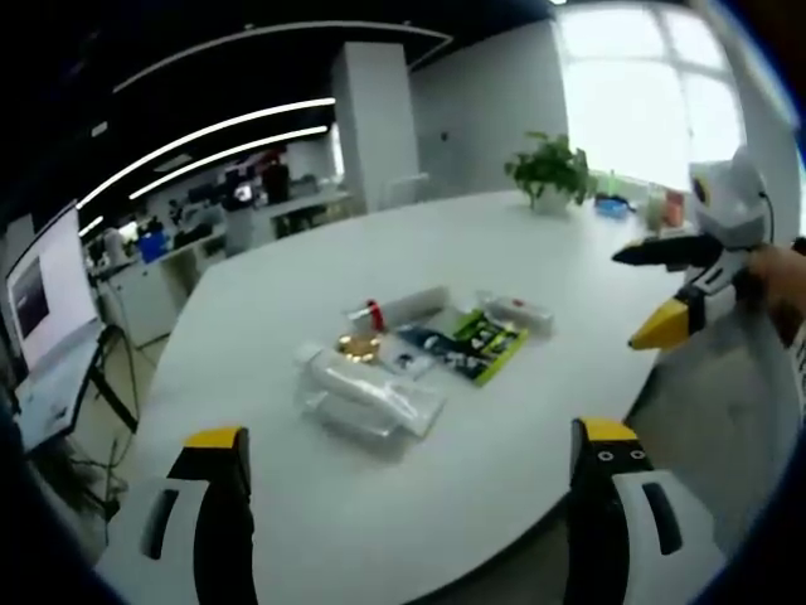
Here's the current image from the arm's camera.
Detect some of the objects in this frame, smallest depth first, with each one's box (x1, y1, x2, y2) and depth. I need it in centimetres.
- clear plastic packet: [297, 344, 445, 439], 25.7 cm
- clear plastic packet: [477, 291, 554, 337], 32.5 cm
- clear plastic packet: [378, 334, 436, 379], 33.5 cm
- gold round object: [336, 335, 380, 363], 35.8 cm
- green potted plant: [505, 132, 596, 212], 81.5 cm

